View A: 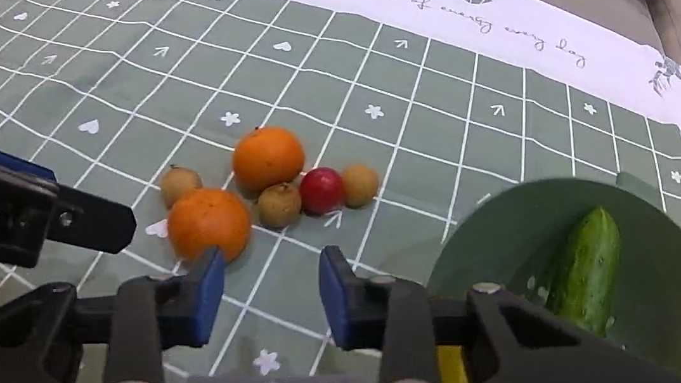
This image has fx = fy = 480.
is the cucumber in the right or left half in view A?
right
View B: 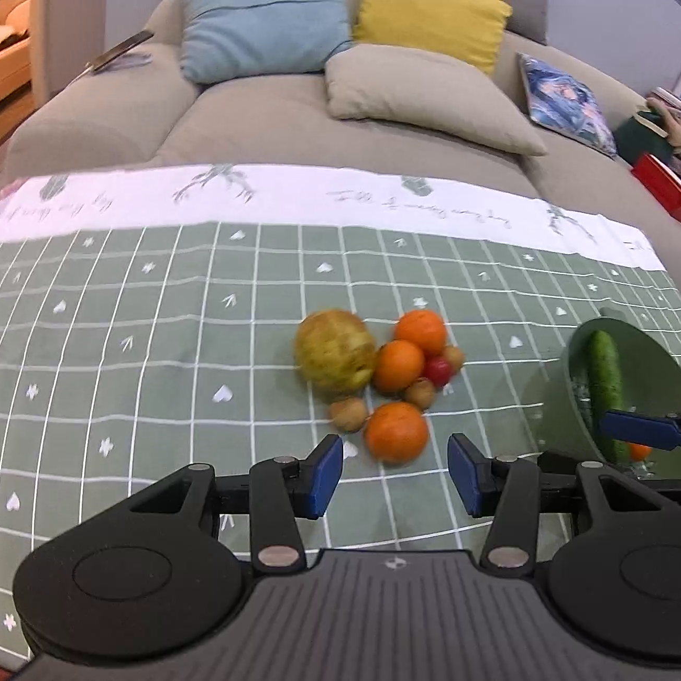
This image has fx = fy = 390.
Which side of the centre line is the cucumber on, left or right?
right
